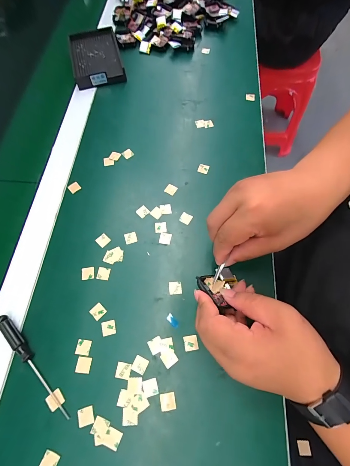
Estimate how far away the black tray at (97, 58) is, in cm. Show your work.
Edge pixels: (90, 30), (102, 86)
Physical size ≈ 11.0 cm
Size in the image = √((102 − 90)² + (86 − 30)²) = 57 px
Focal length ≈ 230 px
Depth = focal length × physical size ÷ size in the image = 230 × 11.0 ÷ 57 = 44.4 cm
